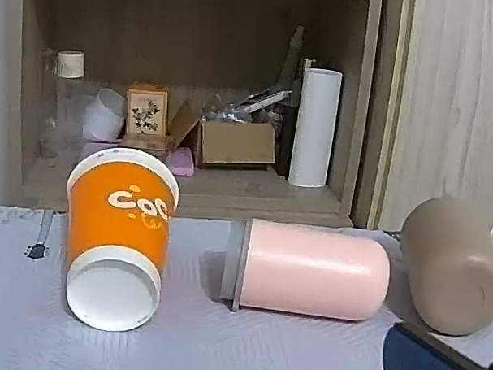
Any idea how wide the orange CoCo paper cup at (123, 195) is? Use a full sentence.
In reality, the orange CoCo paper cup at (123, 195) is 0.066 m wide.
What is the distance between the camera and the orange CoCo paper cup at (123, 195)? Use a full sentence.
From the viewpoint of this photo, the orange CoCo paper cup at (123, 195) is 0.416 m away.
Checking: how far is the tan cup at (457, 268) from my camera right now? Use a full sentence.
The tan cup at (457, 268) appears at a camera distance of 0.378 m.
